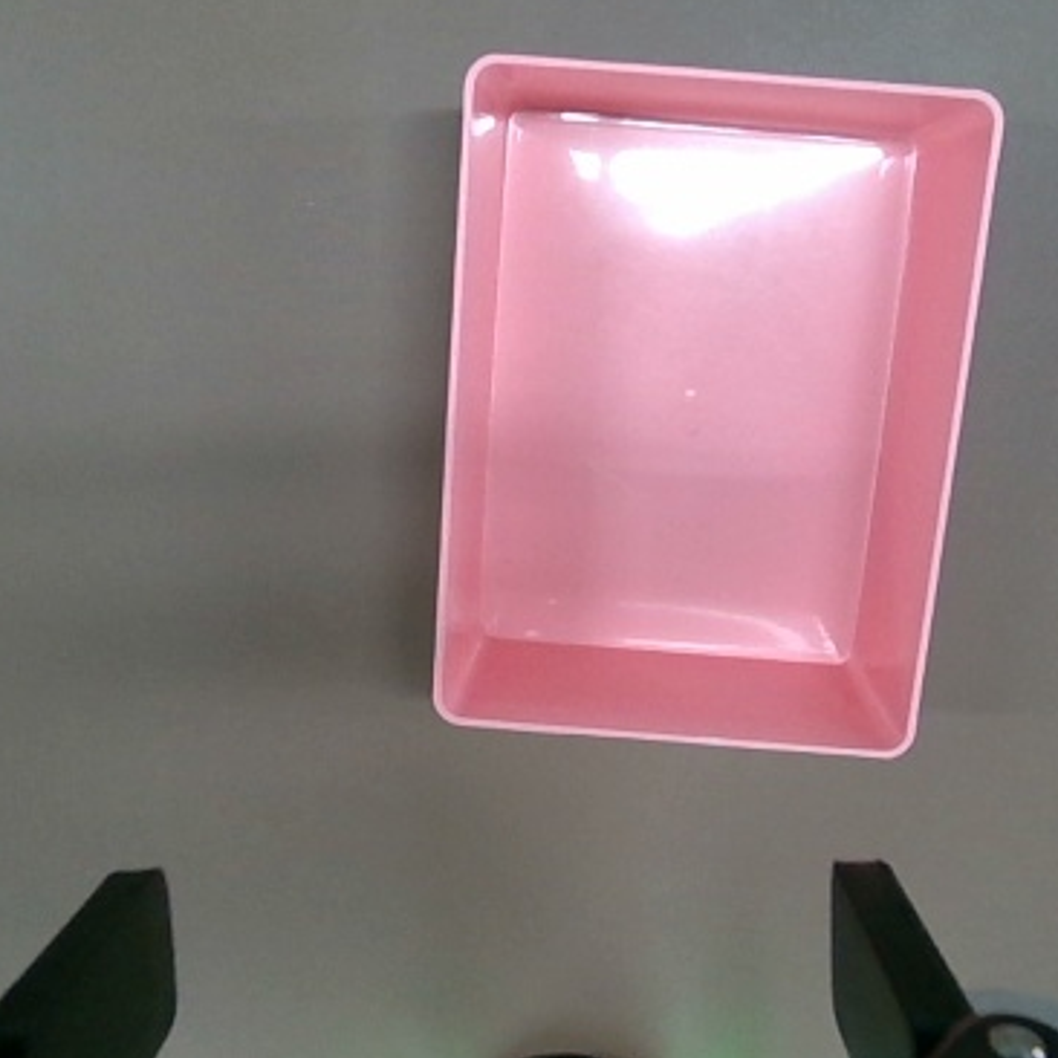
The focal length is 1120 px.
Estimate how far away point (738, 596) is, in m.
0.646
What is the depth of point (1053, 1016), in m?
0.695
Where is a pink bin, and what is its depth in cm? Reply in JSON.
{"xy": [721, 267], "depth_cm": 60.7}
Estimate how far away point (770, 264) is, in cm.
60.6
